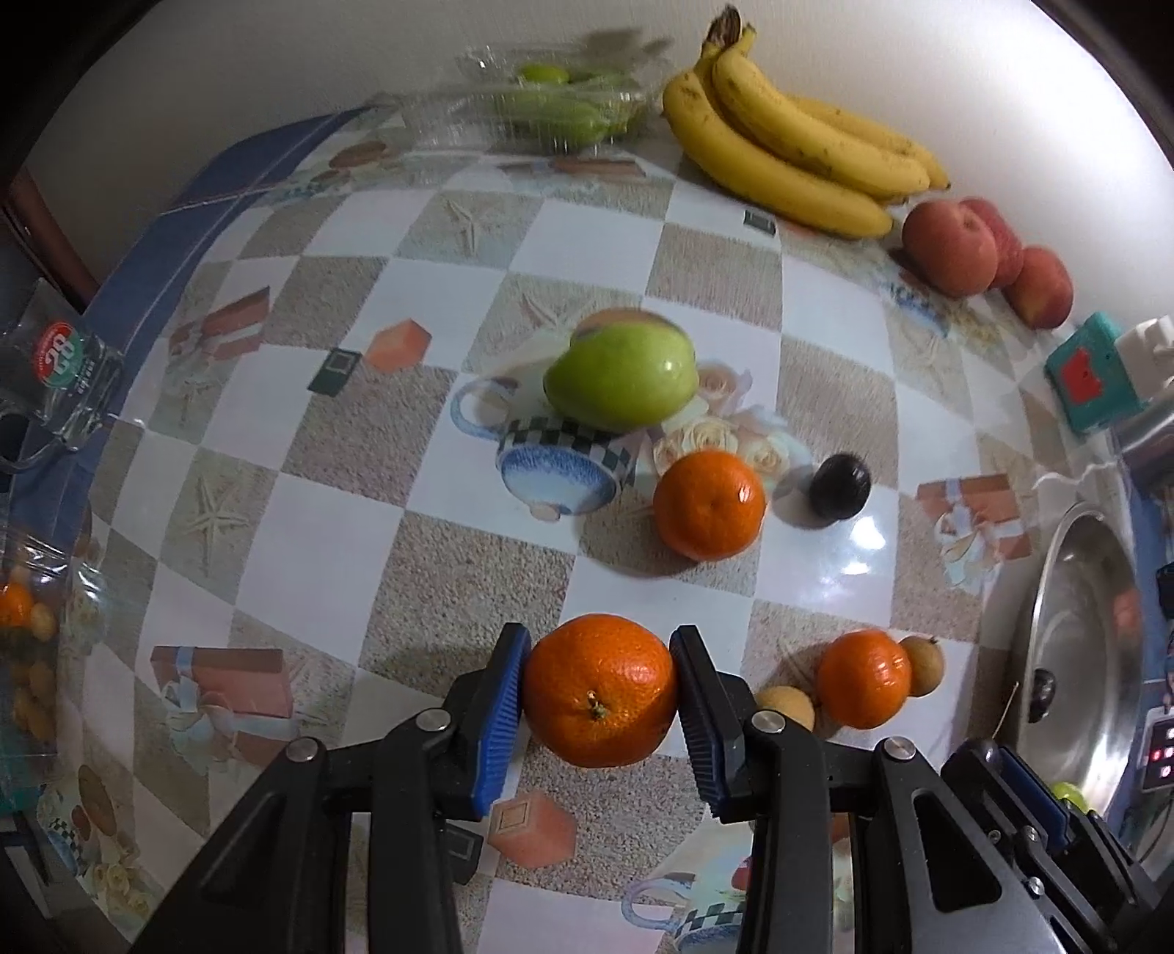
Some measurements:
Input: Which way should the camera turn, left or right, for the brown fruit at (923, 650) to still be visible after whatever is at the centre of the current view has left the frame? Answer in JSON.
Output: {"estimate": "right"}
Input: If the two were slid sideways, each keeping its distance from the camera, until they overlapped in the picture, which of the orange at (601, 680) or the green fruit at (625, 376) would be partly hidden? Answer in JSON.
Output: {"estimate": "the green fruit"}
Input: If the orange at (601, 680) and the brown fruit at (923, 650) got mixed up and traded places, where would the brown fruit at (923, 650) sit relative to the orange at (601, 680) afterward, left or right? Answer in JSON.
Output: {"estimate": "left"}
Input: If we keep only the pixel columns to the right of the orange at (601, 680)'s center, is the tangerine at (866, 671)'s center kept? Answer in JSON.
Output: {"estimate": "yes"}
Input: Would the tangerine at (866, 671) be cut away before the middle if you cropped the photo bit by bit from its right side? Answer in JSON.
Output: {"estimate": "yes"}
